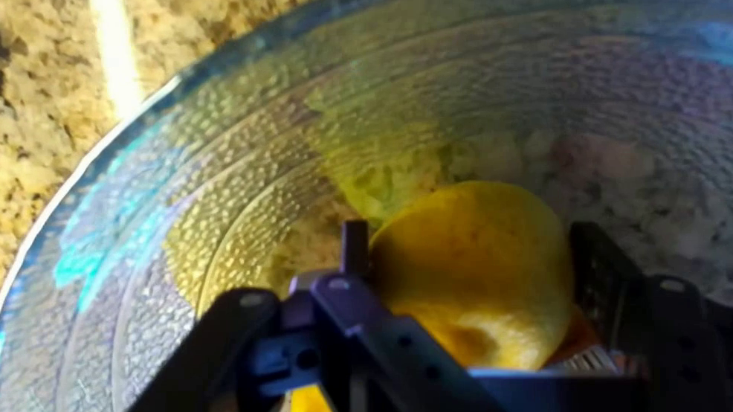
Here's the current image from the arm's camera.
- camera proximity the surface at (245, 335) vs the surface at (474, 317): surface at (245, 335)
- Euclidean the surface at (514, 201)–the surface at (474, 317) (inches): 1.4
- depth to the surface at (149, 68) (inches): 7.9
- farther target (the surface at (111, 210), the surface at (638, 216)): surface at (638, 216)
- the surface at (717, 233) camera depth (inches): 8.0
- line length the surface at (717, 233) to the surface at (111, 210) (inches): 8.0
- camera depth of the surface at (514, 201) (inches): 6.1
